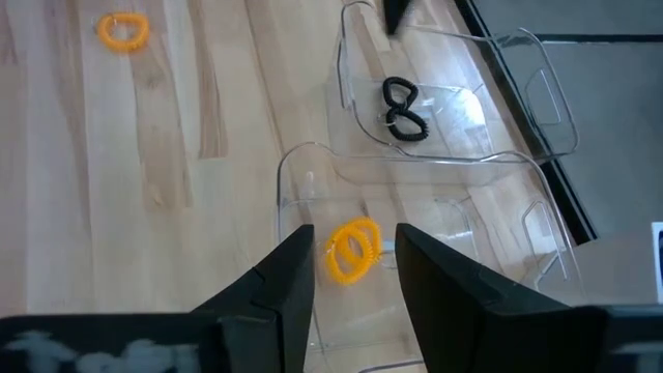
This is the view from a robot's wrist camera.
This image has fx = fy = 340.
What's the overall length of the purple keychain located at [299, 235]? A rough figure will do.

Purple keychain not found

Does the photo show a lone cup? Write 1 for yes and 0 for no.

0

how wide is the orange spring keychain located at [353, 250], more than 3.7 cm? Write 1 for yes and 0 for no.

1

